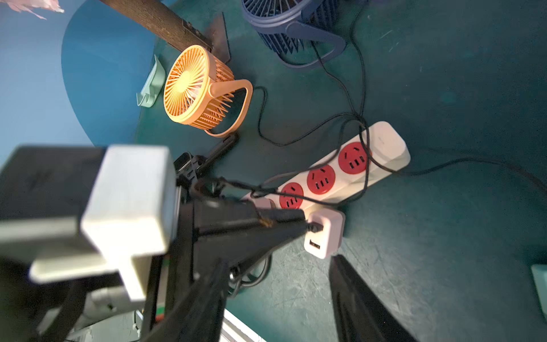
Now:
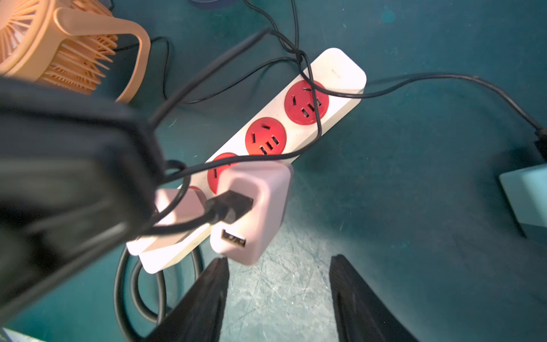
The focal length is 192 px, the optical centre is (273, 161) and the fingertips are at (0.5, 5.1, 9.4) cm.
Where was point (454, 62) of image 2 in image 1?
[509, 151]
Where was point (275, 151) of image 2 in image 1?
[325, 187]
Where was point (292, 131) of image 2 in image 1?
[340, 176]
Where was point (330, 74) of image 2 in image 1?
[376, 140]
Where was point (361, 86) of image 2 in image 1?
[398, 155]
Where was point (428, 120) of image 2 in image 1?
[470, 198]
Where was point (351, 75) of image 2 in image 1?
[393, 144]
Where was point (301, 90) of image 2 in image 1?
[352, 149]
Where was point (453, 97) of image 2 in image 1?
[500, 182]
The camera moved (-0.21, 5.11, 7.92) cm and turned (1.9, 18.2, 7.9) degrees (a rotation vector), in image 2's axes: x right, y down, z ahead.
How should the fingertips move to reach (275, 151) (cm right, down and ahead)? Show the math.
Same point in image 1: (325, 187)
Lens distortion: small, but non-square pixels can throw off triangulation
Depth ≈ 16.5 cm
Right of the camera = (x - centre x) × depth / focal length = (275 - 273) × 16.5 / 192 = 0.2 cm
Down from the camera = (y - centre y) × depth / focal length = (151 - 161) × 16.5 / 192 = -0.9 cm
From the fingertips = (right, down, depth) - fingertips = (0.2, -0.9, 16.5) - (0.5, 5.1, 9.4) = (-0.3, -6.0, 7.1) cm
Is that point where the fingertips would close? no
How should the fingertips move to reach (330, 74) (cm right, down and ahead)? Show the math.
Same point in image 1: (376, 140)
Lens distortion: small
Corrected for the turn = (376, 140) rotated by (-1.9, -18.2, -7.9) degrees = (304, 140)
Shift in y = 140 - 74 = 66 px
Pixels from centre = 140 - 161 = -21 px
Depth = (focal length × move down - pixels from centre × move ahead) / shift = (192 × 5.11 - (-21) × 7.92) / 66 = (981.12 - (-166.32)) / 66 = 1147.44 / 66 = 17.4 cm
Right of the camera ≈ 5.1 cm
Down from the camera ≈ -7.4 cm
From the fingertips = (right, down, depth) - fingertips = (5.1, -7.4, 17.4) - (0.5, 5.1, 9.4) = (4.6, -12.5, 8.0) cm
Is that point where the fingertips would close? no
